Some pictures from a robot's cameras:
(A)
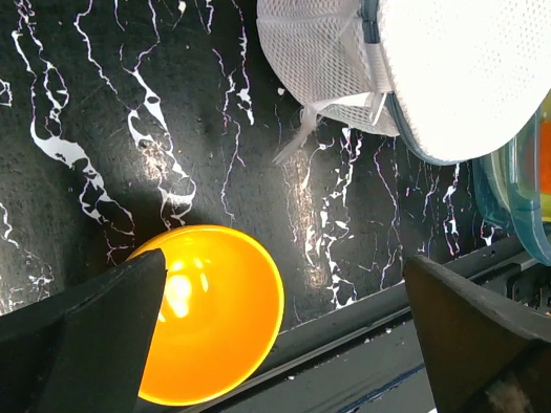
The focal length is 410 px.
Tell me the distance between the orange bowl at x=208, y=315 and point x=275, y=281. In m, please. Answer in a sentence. distance from the orange bowl at x=208, y=315 to point x=275, y=281 is roughly 0.056 m
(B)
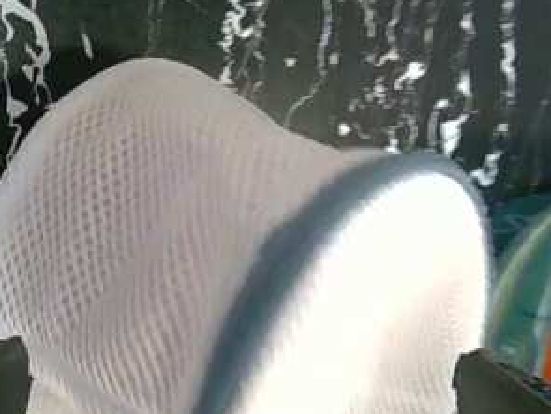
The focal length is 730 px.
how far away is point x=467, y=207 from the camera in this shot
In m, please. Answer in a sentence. The range from the camera to point x=467, y=207 is 0.256 m.
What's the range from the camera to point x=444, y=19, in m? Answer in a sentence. The picture puts point x=444, y=19 at a depth of 0.416 m.
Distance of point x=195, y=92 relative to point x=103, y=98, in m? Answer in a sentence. Taking depth into account, point x=103, y=98 and point x=195, y=92 are 0.031 m apart.
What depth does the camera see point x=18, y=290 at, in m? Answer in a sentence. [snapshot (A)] From the lens, point x=18, y=290 is about 0.251 m away.
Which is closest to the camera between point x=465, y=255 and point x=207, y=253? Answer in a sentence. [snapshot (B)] Measured from the camera, the closer of point x=465, y=255 and point x=207, y=253 is point x=207, y=253.
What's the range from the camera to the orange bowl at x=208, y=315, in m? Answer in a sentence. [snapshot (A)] The estimated depth of the orange bowl at x=208, y=315 from the camera is 0.284 m.
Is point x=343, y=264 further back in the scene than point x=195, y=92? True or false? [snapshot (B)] False.
